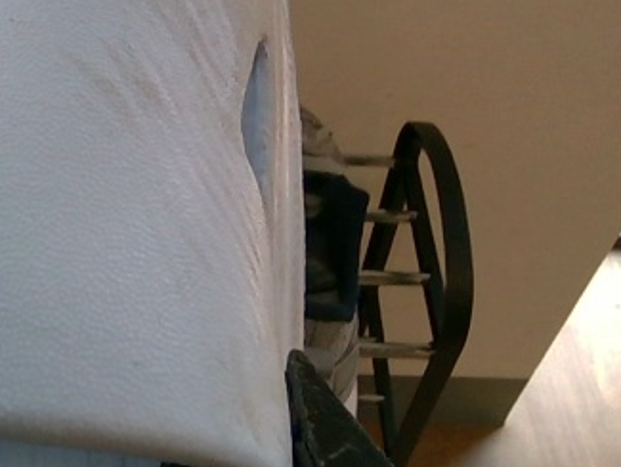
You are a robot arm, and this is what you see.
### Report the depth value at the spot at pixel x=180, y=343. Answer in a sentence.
The depth at the spot at pixel x=180, y=343 is 7.0 cm.

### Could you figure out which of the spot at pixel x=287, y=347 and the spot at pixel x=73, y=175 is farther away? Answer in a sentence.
Ranking the spot at pixel x=287, y=347 and the spot at pixel x=73, y=175 by depth, the farther comes out as the spot at pixel x=287, y=347.

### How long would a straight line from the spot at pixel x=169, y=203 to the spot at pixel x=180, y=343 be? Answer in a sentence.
The distance from the spot at pixel x=169, y=203 to the spot at pixel x=180, y=343 is 1.4 cm.

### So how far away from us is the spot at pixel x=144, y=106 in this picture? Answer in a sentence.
The spot at pixel x=144, y=106 sits 7.6 cm from the camera.

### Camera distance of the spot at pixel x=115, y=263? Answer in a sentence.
In this image, the depth of the spot at pixel x=115, y=263 is roughly 6.8 cm.

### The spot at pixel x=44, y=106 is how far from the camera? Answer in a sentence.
From the viewpoint of this photo, the spot at pixel x=44, y=106 is 7.0 cm away.

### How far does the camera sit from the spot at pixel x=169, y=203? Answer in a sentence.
From the lens, the spot at pixel x=169, y=203 is about 7.4 cm away.

